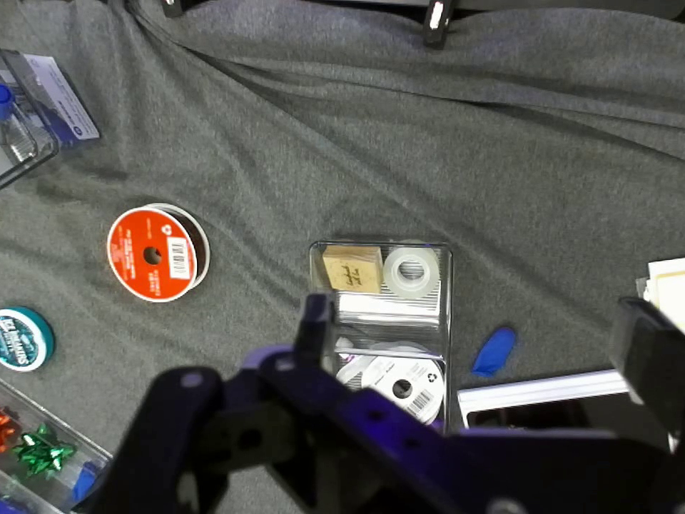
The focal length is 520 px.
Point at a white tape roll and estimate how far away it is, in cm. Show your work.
Pixel: (410, 288)
Edge pixels: (384, 273), (439, 273)
Apparent span = 439 - 384 = 55 px
True span ~ 5.3 cm
Depth = focal length * true span / apparent span = 520 * 5.3 / 55 = 50.1 cm
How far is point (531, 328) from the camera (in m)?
0.519
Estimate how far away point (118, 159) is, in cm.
53.9
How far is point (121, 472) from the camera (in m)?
0.083
